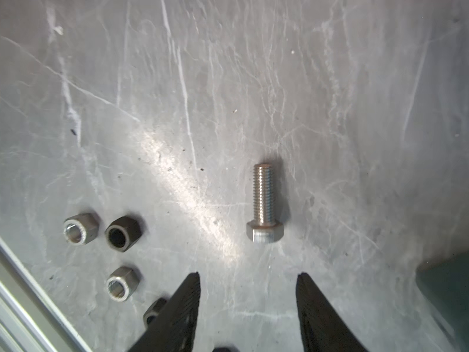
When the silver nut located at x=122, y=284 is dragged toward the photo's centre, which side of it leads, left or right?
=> right
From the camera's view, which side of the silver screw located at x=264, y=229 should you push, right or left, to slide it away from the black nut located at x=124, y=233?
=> left
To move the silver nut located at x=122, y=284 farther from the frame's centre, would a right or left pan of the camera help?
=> right
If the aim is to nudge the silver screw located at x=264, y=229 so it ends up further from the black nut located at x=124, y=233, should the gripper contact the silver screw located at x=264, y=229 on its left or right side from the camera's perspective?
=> left
